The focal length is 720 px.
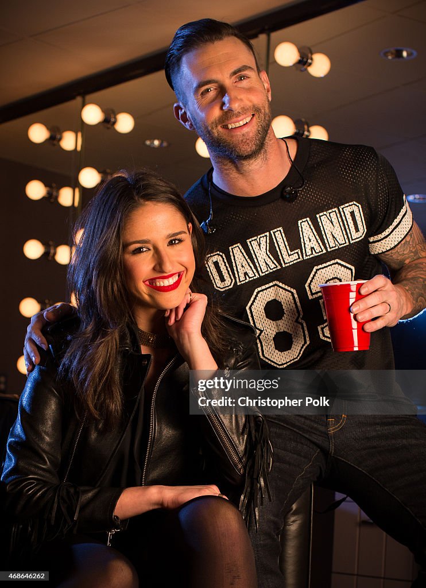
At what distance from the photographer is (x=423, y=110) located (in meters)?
2.82

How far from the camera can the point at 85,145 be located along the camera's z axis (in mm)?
4094

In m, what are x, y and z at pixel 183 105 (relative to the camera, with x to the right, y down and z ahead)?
(-0.09, -0.57, 2.17)

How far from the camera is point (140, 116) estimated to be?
150 inches

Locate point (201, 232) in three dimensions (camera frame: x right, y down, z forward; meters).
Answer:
(-0.03, -0.17, 1.95)

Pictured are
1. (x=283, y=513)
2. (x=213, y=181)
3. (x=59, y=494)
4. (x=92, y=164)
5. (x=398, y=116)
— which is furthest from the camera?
(x=92, y=164)

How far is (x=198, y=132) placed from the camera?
209 centimetres

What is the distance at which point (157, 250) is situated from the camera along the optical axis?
176 cm

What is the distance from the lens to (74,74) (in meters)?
4.04

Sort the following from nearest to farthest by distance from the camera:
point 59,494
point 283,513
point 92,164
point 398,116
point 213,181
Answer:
point 59,494
point 283,513
point 213,181
point 398,116
point 92,164

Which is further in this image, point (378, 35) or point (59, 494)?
point (378, 35)

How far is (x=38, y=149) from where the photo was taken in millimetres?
4336

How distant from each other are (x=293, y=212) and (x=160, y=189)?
15.4 inches

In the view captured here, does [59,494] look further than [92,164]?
No

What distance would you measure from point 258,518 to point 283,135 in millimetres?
1875

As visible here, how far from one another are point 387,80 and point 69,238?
200cm

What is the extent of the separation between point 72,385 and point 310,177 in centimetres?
87

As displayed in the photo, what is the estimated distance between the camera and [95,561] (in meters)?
1.41

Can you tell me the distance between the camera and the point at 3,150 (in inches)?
177

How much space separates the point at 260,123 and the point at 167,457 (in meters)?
0.94

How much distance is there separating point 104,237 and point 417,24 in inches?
73.5

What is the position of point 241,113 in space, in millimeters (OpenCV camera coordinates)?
(78, -494, 1978)

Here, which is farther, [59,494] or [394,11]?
[394,11]
